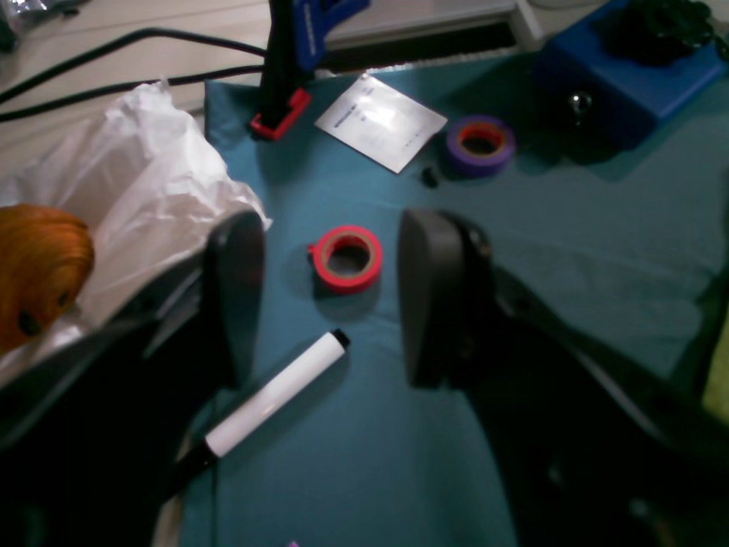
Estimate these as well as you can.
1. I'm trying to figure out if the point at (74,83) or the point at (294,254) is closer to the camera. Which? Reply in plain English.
In this photo, of the point at (74,83) and the point at (294,254), the one closer to the camera is the point at (294,254).
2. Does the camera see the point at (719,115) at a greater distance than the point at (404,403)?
yes
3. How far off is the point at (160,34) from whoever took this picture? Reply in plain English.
Seen from the camera, the point at (160,34) lies at a depth of 43 cm.
